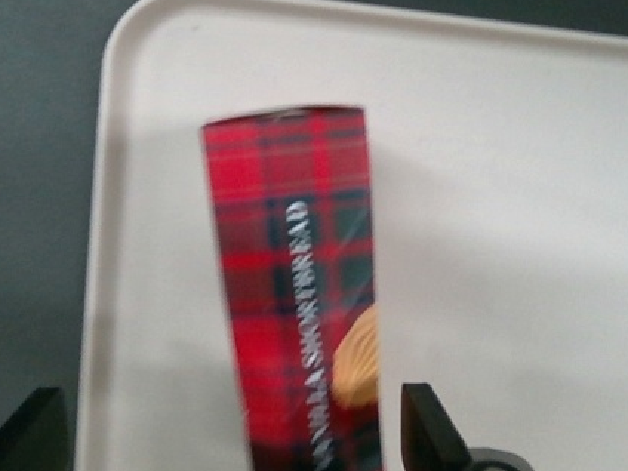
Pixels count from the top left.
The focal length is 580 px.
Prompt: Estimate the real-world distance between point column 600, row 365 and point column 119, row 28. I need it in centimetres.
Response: 25.4 cm.

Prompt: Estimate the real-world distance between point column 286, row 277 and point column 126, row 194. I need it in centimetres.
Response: 12.4 cm.

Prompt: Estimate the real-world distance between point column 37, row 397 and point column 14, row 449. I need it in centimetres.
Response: 1.9 cm.

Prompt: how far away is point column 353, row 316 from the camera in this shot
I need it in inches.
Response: 5.8 in.

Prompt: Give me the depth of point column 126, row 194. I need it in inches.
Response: 9.3 in.

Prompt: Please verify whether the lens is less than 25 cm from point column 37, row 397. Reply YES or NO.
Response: YES.

